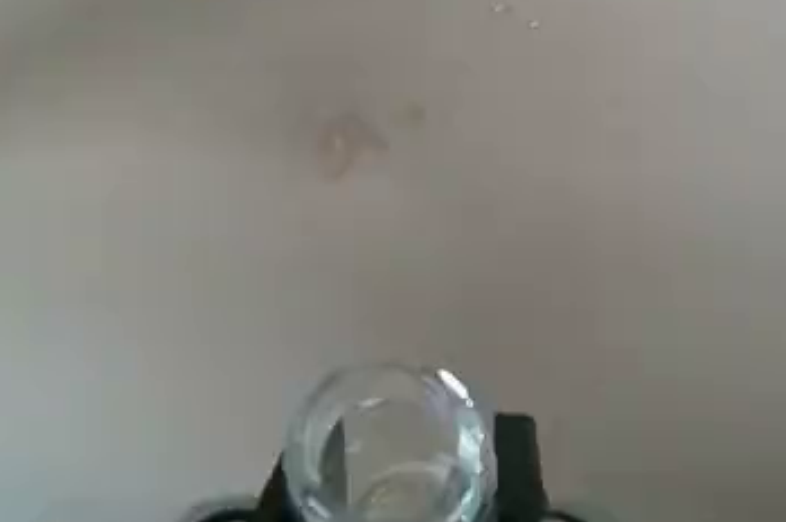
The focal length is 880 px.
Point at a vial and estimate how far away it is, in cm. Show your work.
Pixel: (404, 428)
Endpoints: (284, 469), (494, 469)
Span in pixels = 494 - 284 = 210 px
True span ≈ 3.0 cm
Distance from the camera = focal length × true span / span in pixels = 880 × 3.0 / 210 = 12.6 cm
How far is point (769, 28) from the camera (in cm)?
33.5
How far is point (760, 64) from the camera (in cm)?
33.3
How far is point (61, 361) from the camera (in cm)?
35.4
